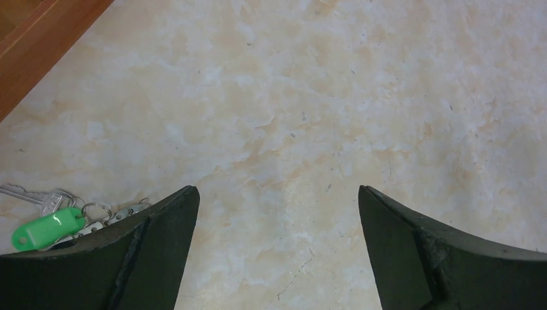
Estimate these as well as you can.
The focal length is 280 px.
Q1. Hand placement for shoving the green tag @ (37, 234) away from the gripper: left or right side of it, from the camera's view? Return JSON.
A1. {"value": "right"}

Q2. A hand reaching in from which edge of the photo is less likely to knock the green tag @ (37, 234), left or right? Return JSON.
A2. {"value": "right"}

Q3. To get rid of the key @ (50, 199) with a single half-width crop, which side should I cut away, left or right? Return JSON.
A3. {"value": "left"}

